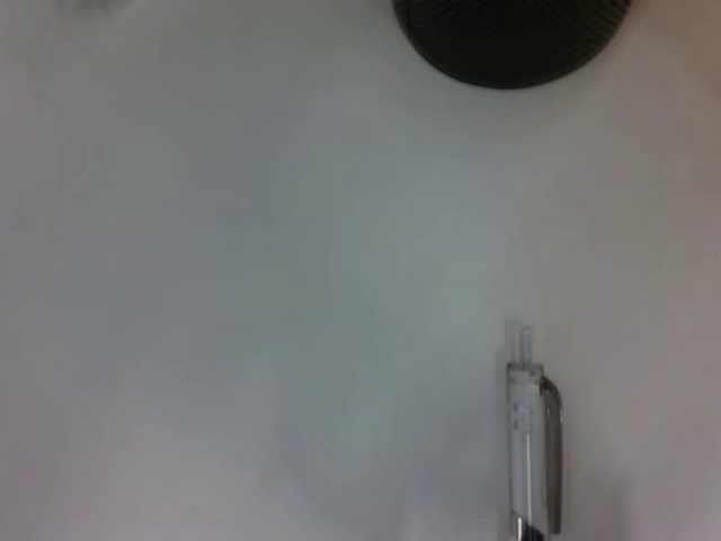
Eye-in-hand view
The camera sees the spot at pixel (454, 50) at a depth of 21.1 centimeters.
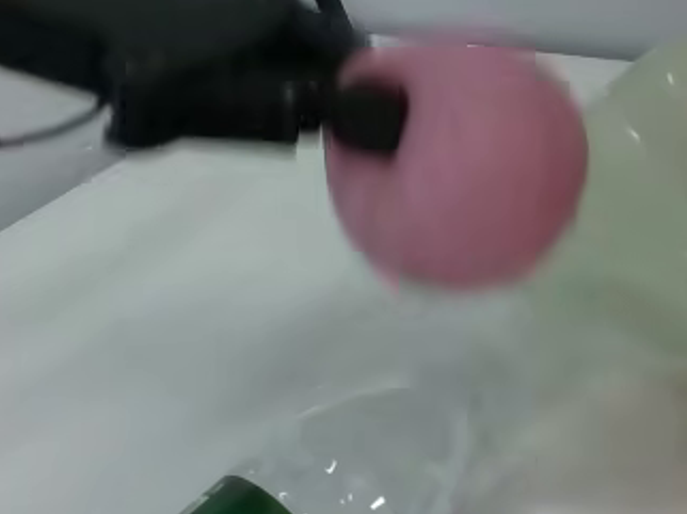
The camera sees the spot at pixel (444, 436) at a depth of 40.2 centimeters.
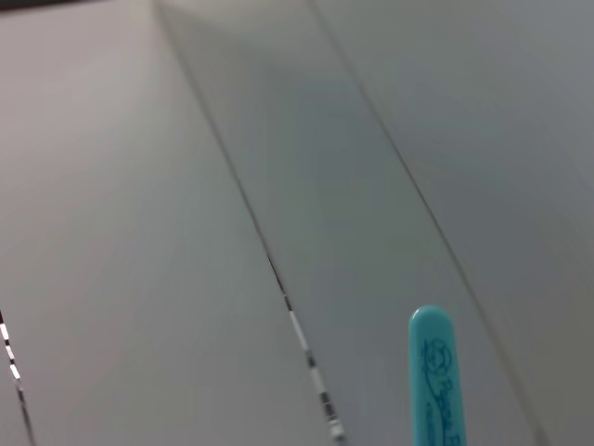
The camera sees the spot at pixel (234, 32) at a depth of 86.6 centimeters.
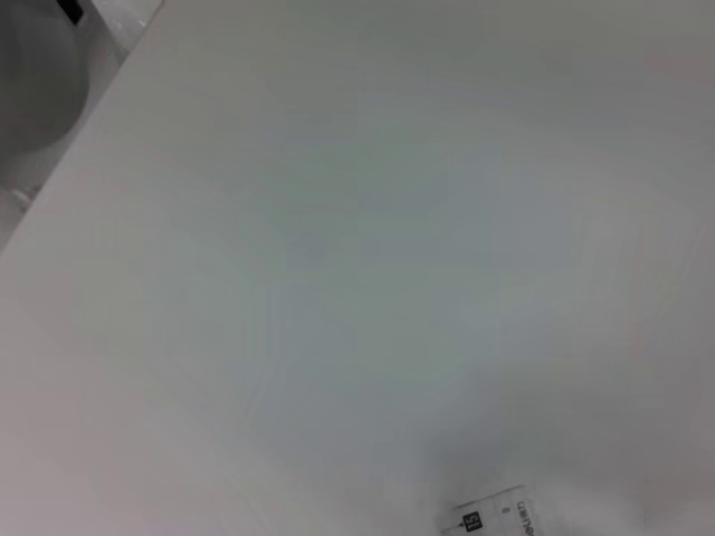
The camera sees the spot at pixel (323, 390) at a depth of 22.3 centimeters.
